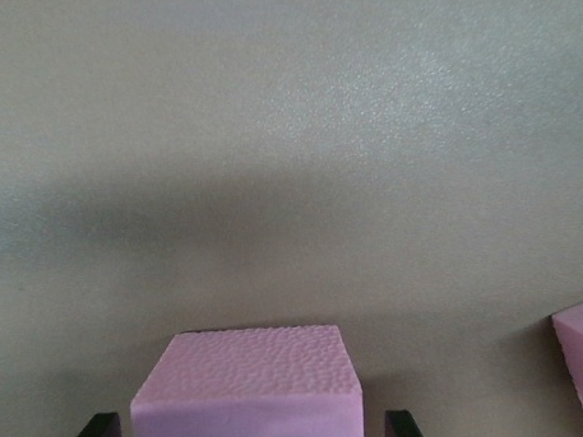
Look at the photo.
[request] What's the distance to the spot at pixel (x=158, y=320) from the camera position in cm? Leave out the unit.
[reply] 18.0
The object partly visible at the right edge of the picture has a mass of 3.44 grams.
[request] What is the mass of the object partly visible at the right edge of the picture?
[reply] The object has a mass of 3.44 grams.
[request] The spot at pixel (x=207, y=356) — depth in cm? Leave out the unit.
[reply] 15.7
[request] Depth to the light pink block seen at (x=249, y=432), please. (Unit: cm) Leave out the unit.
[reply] 12.4
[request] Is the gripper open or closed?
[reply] Open
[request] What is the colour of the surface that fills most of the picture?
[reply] The surface is grey.
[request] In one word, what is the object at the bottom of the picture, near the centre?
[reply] Block
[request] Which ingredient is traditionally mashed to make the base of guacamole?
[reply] Avocado
